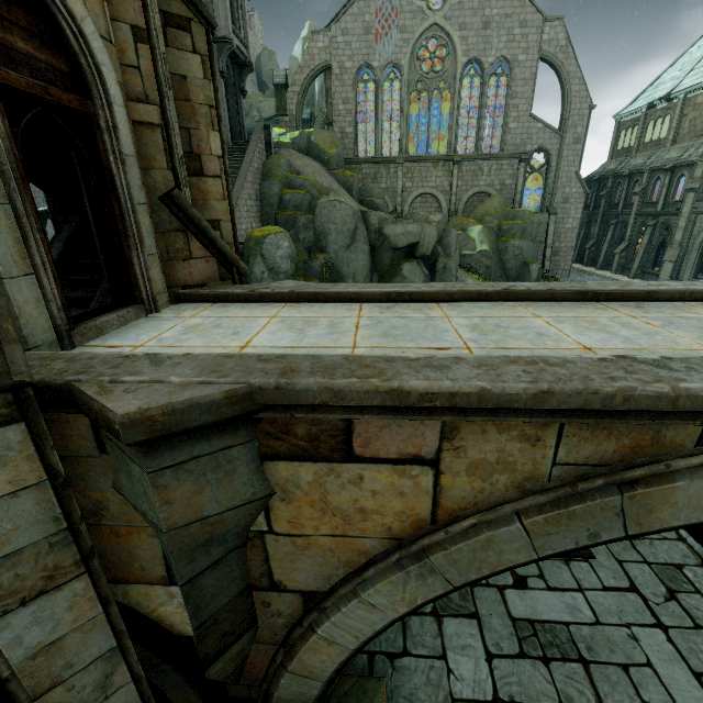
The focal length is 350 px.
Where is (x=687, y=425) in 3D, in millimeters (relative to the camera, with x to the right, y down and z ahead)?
(2644, 584, 2770)

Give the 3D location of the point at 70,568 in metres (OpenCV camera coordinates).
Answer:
(-2.54, 1.96, 3.18)

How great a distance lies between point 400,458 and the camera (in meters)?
3.06

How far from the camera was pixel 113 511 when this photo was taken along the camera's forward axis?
11.6ft

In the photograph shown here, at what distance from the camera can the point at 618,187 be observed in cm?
3462

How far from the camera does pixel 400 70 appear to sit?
95.7 ft

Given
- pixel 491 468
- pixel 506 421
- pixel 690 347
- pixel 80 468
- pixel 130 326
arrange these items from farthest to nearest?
pixel 130 326 > pixel 690 347 > pixel 80 468 > pixel 491 468 > pixel 506 421

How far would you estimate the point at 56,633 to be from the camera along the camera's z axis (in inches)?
128

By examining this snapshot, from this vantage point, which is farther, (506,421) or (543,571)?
(543,571)

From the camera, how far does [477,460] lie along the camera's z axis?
3020 mm

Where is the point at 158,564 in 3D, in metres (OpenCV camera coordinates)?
(-2.07, 2.28, 3.77)

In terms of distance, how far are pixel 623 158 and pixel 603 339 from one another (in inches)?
1711

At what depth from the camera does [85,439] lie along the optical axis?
3215 millimetres

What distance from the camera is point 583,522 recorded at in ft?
9.89

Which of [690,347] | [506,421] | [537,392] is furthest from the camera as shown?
[690,347]

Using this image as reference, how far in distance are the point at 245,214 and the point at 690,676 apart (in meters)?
23.5

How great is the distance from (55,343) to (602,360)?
5.50 m

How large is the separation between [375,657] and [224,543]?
12.4ft

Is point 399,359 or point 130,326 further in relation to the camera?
point 130,326

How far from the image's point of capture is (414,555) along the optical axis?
3342mm

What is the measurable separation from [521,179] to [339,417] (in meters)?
35.6

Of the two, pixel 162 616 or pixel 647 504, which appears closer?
pixel 647 504

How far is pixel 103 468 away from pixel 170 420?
1.46 metres
